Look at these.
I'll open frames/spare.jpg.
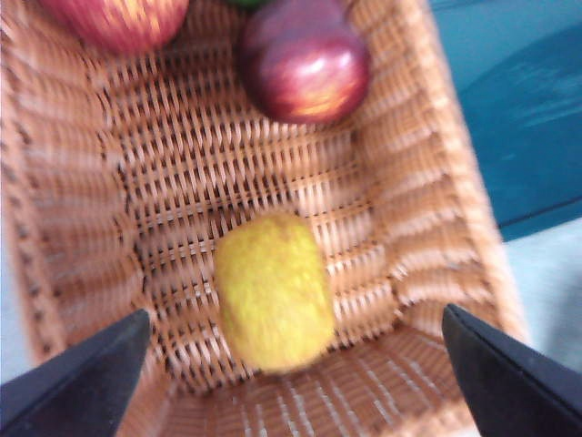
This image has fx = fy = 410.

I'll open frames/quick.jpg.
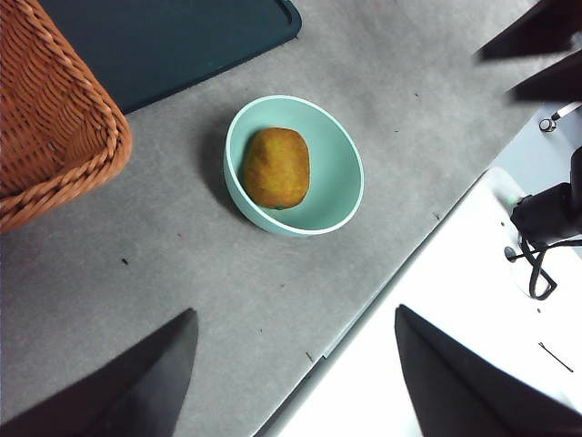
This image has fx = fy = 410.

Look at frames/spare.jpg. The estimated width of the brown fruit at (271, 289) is 0.049 meters.
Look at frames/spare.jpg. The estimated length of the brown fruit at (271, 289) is 0.069 meters.
